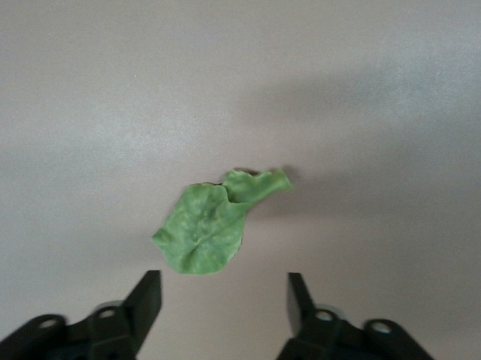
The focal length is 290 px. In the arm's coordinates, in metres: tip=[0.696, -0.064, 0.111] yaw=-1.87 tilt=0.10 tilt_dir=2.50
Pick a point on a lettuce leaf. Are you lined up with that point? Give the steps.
Lettuce leaf: pixel (213, 229)
Where the gripper would land: (235, 227)
Error right in the image ~ -0.022 m
Error up in the image ~ -0.001 m
Image right, in the arm's axes = (cos(yaw), sin(yaw)) = (cos(-1.87), sin(-1.87)) = (-0.295, -0.956)
Image up, in the arm's axes = (-sin(yaw), cos(yaw)) = (0.956, -0.295)
Move = error right * image right + error up * image up = -0.022 * (-0.295, -0.956) + (-0.001) * (0.956, -0.295) = (0.006, 0.021) m
New position = tip + move = (0.696, -0.064) + (0.006, 0.021) = (0.702, -0.043) m
Distance to move = sqrt(0.006**2 + 0.021**2) = 0.022 m
Lined up (within 0.02 m)? 0.022 >= 0.02, so no
